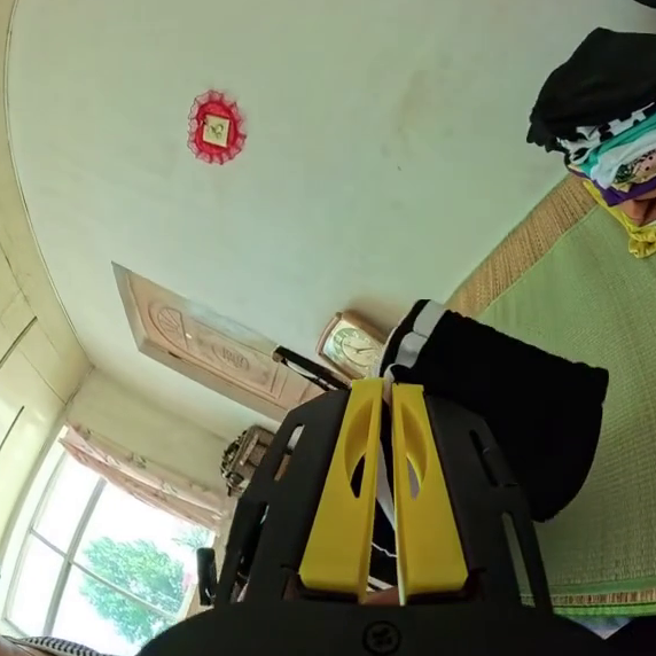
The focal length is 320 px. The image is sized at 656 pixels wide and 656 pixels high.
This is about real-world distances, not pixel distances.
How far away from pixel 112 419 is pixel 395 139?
333.5 cm

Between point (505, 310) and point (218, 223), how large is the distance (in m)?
1.10

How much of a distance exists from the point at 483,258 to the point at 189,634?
108.4cm

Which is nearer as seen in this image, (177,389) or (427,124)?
(427,124)

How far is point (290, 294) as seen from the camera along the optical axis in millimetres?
1401

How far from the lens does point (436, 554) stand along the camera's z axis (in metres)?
0.05

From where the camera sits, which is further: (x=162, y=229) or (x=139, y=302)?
(x=139, y=302)

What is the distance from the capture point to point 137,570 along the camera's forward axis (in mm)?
2357

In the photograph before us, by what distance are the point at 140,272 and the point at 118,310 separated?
0.57 meters

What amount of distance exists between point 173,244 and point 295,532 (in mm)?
1612

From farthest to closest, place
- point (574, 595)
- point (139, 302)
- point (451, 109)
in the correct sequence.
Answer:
point (139, 302), point (451, 109), point (574, 595)

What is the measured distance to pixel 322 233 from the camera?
3.732 ft

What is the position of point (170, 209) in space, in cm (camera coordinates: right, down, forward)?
(-67.8, -52.0, 129.4)

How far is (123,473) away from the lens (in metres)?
2.57

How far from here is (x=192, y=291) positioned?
1.63m

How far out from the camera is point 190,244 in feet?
4.60

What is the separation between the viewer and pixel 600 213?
1.576 feet

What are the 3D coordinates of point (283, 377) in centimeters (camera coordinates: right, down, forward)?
(-27.8, 30.1, 199.5)

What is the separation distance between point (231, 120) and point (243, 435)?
2.27 m

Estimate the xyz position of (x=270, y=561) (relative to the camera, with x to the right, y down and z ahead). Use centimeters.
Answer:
(-1.4, 4.7, 5.6)

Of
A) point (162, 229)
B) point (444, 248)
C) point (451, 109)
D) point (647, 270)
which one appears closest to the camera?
point (647, 270)

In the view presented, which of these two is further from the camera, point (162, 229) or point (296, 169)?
point (162, 229)

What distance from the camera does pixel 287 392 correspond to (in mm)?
2144
